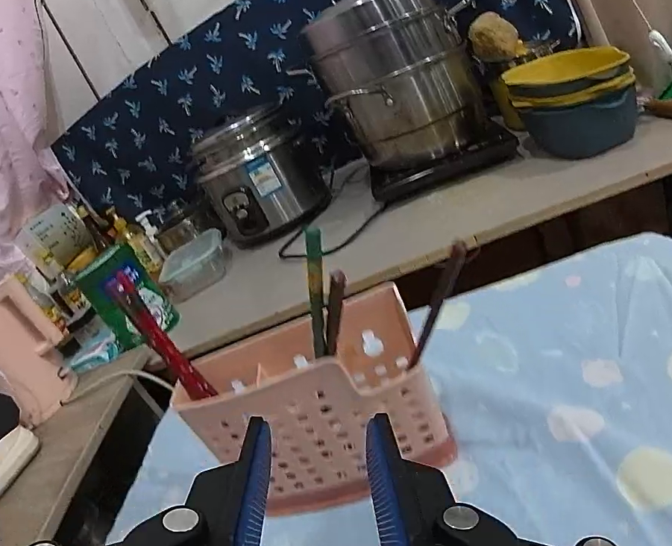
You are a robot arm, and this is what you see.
Input: Could you check if pixel (84, 261) is closer to the camera than 150 cm? Return a boolean.
Output: true
Input: Pick the farther one: pixel (526, 318) or pixel (71, 25). Tell me briefly.
Output: Pixel (71, 25), I'd say.
Input: Guess how far pixel (265, 240) is from the lens. I need it in cm. Tell me briefly.
Output: Close to 97.7 cm.
